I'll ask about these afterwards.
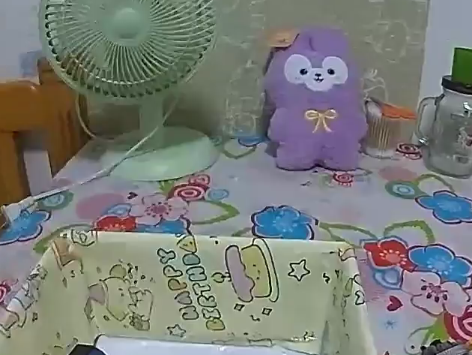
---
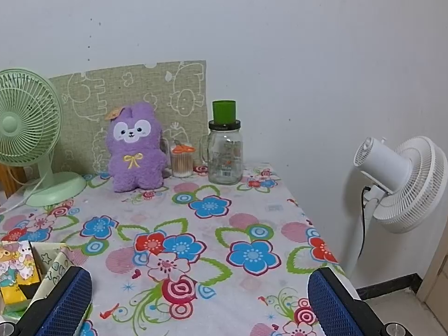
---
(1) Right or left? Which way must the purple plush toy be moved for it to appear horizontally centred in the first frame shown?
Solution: Left.
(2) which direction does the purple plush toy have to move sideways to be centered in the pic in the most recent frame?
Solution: Right.
